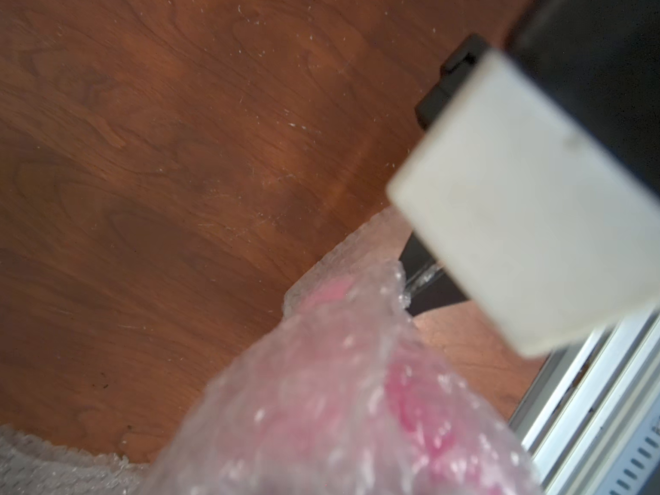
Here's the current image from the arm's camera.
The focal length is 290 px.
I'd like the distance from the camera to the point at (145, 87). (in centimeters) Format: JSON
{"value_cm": 19.1}
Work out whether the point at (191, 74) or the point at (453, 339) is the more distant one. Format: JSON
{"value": "point at (453, 339)"}
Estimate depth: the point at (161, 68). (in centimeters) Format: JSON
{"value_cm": 19.0}
